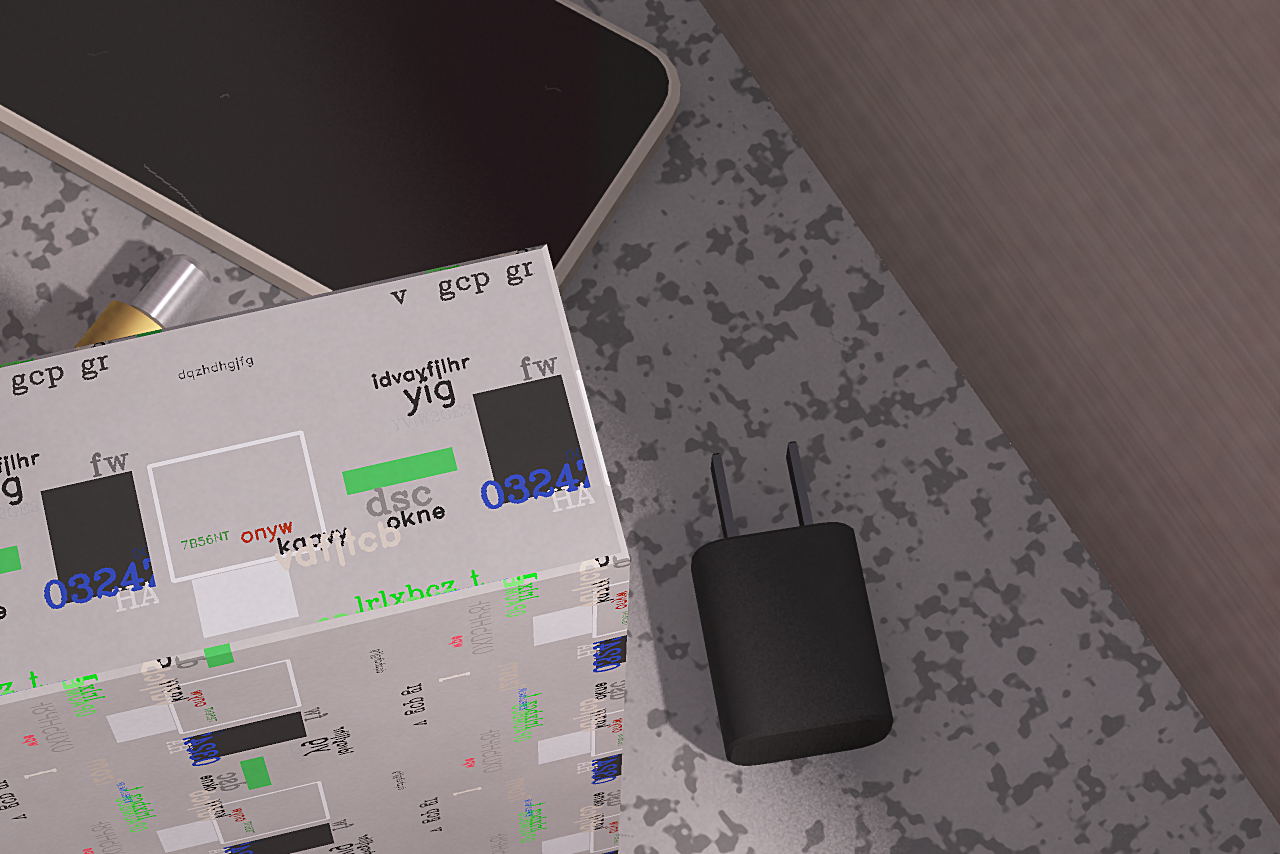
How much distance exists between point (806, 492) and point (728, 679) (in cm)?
3.6

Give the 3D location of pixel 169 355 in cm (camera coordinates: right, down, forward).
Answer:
(-5.4, -0.8, 39.5)

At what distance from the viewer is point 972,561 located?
0.568 meters

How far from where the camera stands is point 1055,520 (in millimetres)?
571

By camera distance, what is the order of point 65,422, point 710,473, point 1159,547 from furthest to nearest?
point 710,473 → point 1159,547 → point 65,422

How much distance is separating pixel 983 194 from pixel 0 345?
17.1 centimetres

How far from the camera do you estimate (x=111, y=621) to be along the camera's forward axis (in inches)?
15.09

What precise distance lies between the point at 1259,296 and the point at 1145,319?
4.2cm

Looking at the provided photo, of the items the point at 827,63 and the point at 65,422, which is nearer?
the point at 65,422

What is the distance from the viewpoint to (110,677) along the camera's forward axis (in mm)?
382

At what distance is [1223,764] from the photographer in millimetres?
556

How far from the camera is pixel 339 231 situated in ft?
1.901

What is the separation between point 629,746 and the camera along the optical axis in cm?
55.5

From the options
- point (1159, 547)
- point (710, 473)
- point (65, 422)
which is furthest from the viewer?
point (710, 473)

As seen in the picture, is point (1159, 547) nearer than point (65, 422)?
No

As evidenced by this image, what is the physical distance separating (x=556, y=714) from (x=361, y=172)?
6.77 inches

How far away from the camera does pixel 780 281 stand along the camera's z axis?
23.09 inches

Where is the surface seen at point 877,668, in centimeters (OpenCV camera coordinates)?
(3.8, 3.8, 54.5)

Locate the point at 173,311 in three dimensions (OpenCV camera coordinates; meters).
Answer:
(-0.078, -0.019, 0.571)

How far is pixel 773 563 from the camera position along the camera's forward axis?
549 millimetres

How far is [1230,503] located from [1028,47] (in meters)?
0.074

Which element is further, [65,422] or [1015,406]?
[1015,406]
